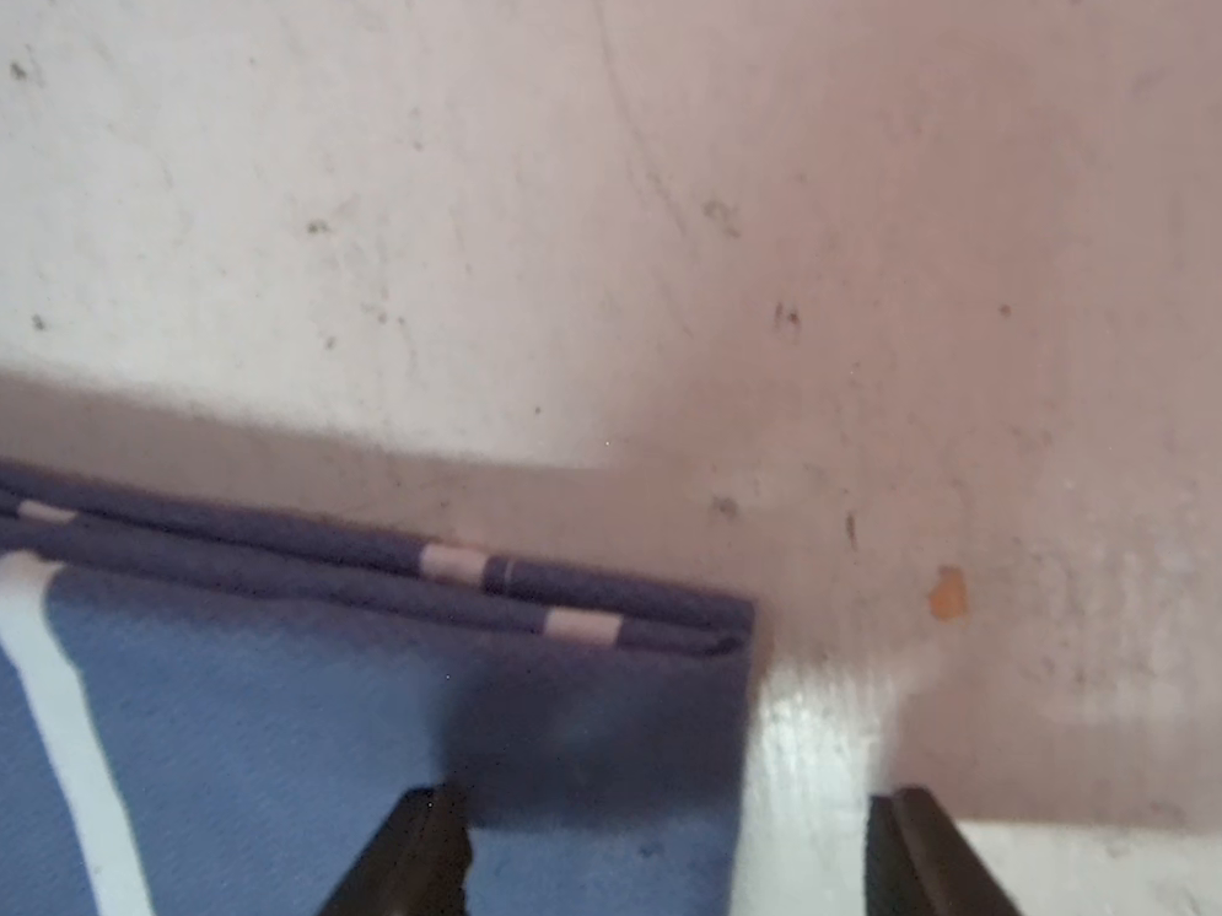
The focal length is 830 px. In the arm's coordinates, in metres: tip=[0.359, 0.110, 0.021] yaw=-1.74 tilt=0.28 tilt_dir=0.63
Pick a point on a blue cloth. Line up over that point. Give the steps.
Blue cloth: at (308, 679)
Where the gripper would land: (698, 828)
Offset right in the image ~ -0.045 m
Offset up in the image ~ 0.016 m
Image right, in the arm's axes = (cos(yaw), sin(yaw)) = (cos(-1.74), sin(-1.74)) = (-0.168, -0.986)
Image up, in the arm's axes = (-sin(yaw), cos(yaw)) = (0.986, -0.168)
Move = offset right * image right + offset up * image up = -0.045 * (-0.168, -0.986) + 0.016 * (0.986, -0.168) = (0.023, 0.042) m
New position = tip + move = (0.359, 0.110) + (0.023, 0.042) = (0.382, 0.152) m
Distance to move = sqrt(0.023**2 + 0.042**2) = 0.048 m
Lined up already (within 0.02 m)? 0.048 >= 0.02, so no
